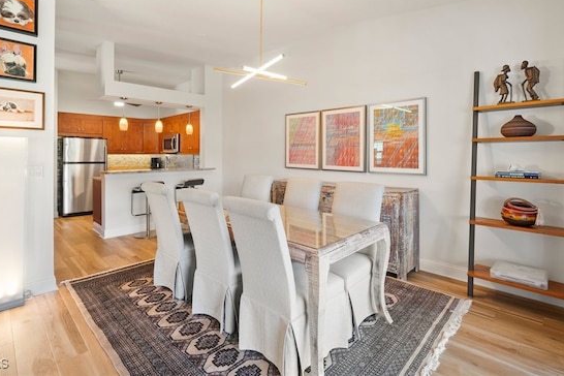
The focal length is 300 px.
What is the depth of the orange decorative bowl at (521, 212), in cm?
248.2
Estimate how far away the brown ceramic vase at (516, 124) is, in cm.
252.9
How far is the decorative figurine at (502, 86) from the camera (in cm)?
268.8
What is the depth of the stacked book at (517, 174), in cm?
255.3
